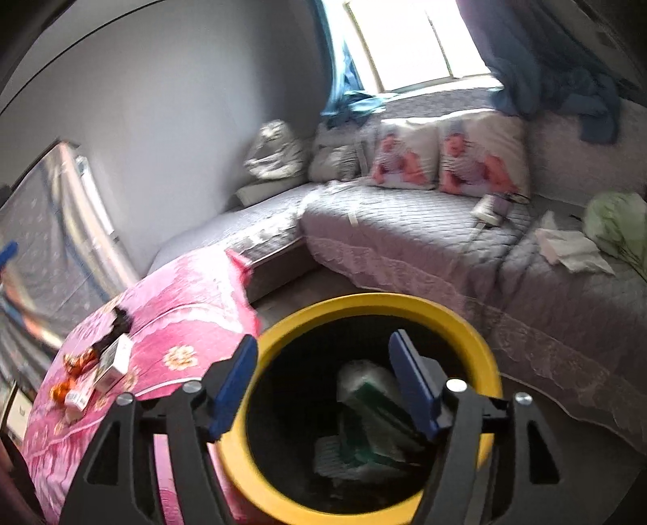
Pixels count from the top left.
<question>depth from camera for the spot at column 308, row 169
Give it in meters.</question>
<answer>Roughly 1.882 m</answer>
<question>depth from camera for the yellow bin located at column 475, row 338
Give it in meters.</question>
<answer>Roughly 0.197 m</answer>
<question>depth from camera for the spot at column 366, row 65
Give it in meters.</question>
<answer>Roughly 1.452 m</answer>
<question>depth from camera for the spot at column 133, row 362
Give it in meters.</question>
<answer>Roughly 0.268 m</answer>
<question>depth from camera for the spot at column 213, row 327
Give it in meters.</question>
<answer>Roughly 0.361 m</answer>
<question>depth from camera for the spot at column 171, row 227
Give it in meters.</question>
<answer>Roughly 1.736 m</answer>
